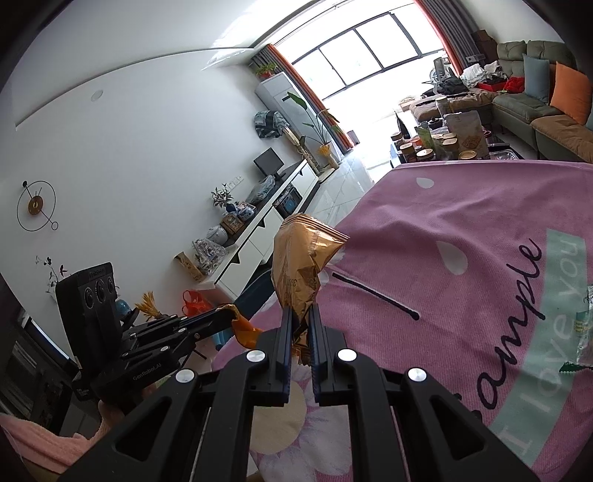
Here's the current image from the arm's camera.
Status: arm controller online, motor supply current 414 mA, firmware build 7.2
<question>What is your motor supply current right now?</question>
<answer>My motor supply current is 414 mA.</answer>
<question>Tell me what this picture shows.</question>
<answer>It shows a gripper holding a shiny gold packet over a pink flowered cloth in a sunlit living room.</answer>
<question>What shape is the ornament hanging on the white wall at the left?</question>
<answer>It has a round, ring-like shape.</answer>
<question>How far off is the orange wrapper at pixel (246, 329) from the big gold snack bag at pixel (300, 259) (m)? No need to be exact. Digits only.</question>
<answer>0.1</answer>
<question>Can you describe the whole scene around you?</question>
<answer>I'm in a bright living room with a large window, a sofa with cushions and a long white cabinet along the wall. In front of me is a surface covered by a pink cloth with flowers and writing on it. My gripper is at a shiny gold packet, and another gripper device is visible on the left.</answer>
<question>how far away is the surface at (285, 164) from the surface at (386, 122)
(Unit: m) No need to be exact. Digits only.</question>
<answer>2.2</answer>
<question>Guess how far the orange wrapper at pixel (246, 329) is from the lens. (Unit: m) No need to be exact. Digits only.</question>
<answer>0.2</answer>
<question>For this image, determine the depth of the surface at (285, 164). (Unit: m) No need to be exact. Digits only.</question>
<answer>3.0</answer>
